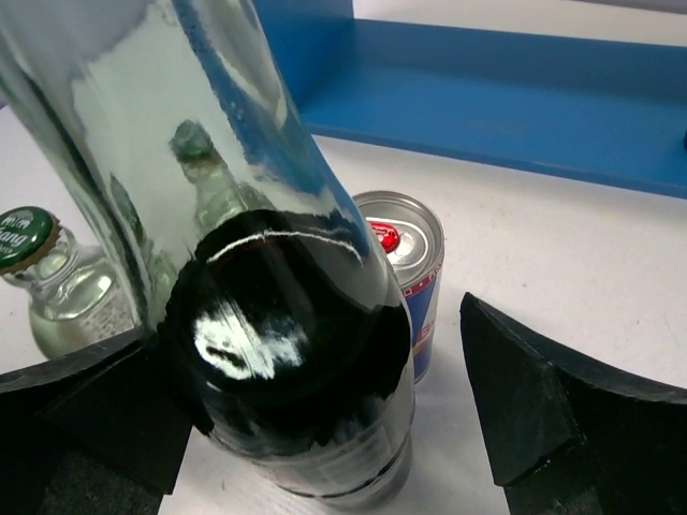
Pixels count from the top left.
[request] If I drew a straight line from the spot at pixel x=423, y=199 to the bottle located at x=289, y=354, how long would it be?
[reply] Approximately 292 millimeters.
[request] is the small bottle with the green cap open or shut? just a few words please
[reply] shut, cap on
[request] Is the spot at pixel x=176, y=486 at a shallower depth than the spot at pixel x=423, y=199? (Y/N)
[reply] Y.
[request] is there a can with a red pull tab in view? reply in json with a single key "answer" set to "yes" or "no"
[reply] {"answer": "yes"}
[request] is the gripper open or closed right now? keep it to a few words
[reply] it's open
